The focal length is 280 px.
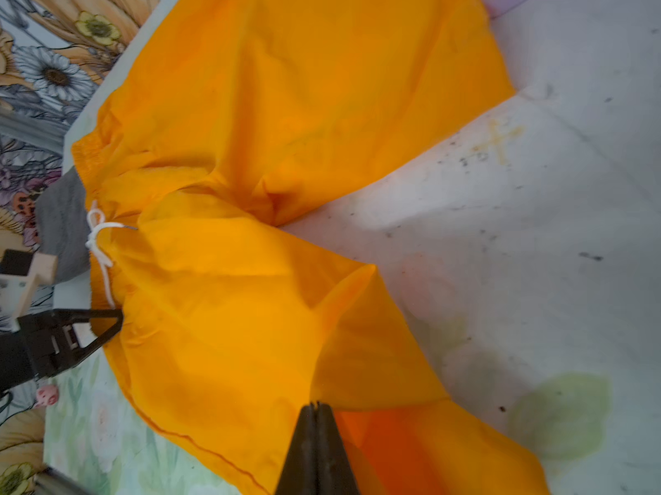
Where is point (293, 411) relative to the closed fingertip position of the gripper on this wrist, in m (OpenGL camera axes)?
(-0.024, -0.067, -0.121)

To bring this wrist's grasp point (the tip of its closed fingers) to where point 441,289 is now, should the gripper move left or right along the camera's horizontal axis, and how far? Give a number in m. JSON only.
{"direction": "right", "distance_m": 0.074}

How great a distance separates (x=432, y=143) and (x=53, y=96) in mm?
833

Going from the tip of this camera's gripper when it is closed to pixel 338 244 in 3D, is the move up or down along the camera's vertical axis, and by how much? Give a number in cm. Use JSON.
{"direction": "up", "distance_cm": 5.6}

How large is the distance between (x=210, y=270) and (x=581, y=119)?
255 mm

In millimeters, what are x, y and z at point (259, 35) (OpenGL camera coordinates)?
(-70, 192, -276)

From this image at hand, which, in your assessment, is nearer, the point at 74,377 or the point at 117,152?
the point at 117,152

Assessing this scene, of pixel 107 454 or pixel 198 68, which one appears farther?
pixel 107 454

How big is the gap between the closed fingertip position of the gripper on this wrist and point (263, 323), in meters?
0.11

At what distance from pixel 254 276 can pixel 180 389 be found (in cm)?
16.1

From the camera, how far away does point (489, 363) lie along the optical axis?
0.512 ft

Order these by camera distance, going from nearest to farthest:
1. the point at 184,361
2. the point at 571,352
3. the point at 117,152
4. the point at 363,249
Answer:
the point at 571,352
the point at 363,249
the point at 184,361
the point at 117,152

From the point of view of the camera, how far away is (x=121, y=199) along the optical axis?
0.33m

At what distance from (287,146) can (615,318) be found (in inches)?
9.01

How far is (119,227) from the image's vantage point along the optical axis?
1.009 feet

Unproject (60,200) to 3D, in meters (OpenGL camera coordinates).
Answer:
(-0.529, 0.087, -0.519)

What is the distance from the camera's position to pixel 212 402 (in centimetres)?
25.3

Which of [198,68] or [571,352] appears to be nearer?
[571,352]

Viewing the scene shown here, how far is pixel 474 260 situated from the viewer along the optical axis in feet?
0.55

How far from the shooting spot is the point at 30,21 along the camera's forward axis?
461 mm

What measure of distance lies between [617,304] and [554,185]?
60 millimetres

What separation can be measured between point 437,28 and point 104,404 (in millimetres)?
587

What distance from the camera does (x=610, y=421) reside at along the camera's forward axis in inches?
5.11

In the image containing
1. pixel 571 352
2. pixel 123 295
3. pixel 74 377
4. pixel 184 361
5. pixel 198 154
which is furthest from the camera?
pixel 74 377

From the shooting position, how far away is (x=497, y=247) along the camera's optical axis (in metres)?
0.16

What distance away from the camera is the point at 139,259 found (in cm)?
27.3

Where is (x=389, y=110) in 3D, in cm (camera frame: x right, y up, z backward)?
(3.9, 8.5, -19.2)
